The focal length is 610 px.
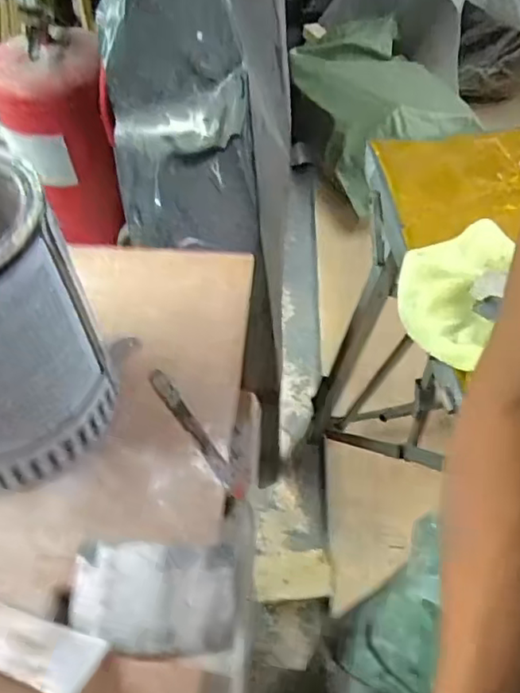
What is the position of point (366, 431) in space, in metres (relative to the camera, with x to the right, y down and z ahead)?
(0.225, 0.178, 1.279)

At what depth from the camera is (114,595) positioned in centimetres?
42.9

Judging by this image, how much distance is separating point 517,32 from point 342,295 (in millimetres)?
1155

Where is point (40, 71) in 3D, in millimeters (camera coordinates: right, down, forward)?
(-455, -573, 1282)

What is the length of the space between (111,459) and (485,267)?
0.43 metres

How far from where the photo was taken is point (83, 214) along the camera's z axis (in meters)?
1.53

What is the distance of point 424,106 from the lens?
5.709ft

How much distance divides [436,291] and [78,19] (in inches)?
95.18

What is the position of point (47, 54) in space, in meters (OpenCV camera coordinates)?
(-0.434, -0.599, 1.262)

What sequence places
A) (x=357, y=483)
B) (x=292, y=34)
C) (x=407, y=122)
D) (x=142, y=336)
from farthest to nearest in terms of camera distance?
(x=292, y=34) → (x=407, y=122) → (x=357, y=483) → (x=142, y=336)

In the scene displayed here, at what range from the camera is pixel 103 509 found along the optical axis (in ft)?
1.58

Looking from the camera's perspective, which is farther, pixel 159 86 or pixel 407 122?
pixel 407 122

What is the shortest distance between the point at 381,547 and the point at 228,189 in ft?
2.36

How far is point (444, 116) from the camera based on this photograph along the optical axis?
1736mm

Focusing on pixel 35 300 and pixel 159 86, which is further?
pixel 159 86

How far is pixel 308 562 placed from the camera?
115.1 centimetres

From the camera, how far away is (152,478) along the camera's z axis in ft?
1.63

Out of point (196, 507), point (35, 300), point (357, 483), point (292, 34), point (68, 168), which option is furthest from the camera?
point (292, 34)

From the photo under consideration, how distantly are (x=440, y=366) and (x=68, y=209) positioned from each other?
3.792 feet

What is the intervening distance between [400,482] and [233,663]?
0.85m

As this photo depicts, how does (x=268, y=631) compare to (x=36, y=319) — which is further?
(x=268, y=631)

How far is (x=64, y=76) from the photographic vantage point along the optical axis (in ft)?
4.18

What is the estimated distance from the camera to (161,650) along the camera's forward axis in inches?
16.45
